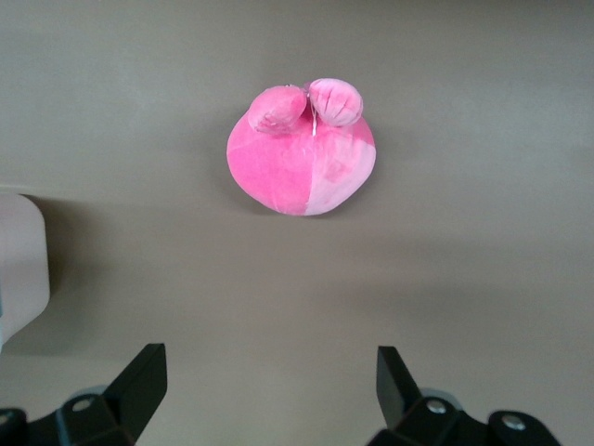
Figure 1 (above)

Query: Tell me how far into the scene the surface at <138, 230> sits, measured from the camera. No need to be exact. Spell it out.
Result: twenty-one inches
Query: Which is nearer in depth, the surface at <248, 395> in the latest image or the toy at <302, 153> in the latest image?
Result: the toy at <302, 153> in the latest image
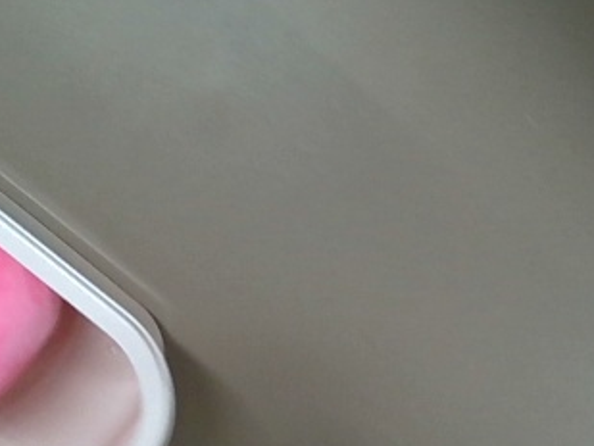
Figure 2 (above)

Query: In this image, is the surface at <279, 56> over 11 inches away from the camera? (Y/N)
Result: Y
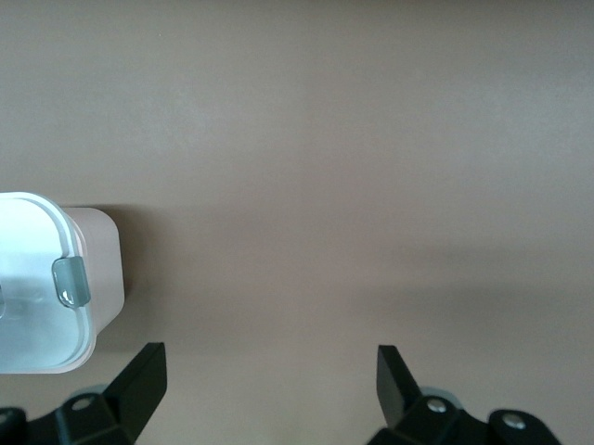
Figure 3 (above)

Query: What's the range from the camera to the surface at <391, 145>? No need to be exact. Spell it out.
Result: twenty-two inches
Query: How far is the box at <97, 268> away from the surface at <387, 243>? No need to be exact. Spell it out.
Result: seventeen inches
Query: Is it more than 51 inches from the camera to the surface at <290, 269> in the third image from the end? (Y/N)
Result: N
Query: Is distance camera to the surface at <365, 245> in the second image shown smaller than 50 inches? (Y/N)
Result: Y
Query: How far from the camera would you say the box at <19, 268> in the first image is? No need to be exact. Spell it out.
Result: eighteen inches
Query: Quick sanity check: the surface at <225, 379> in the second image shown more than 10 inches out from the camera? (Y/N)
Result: Y
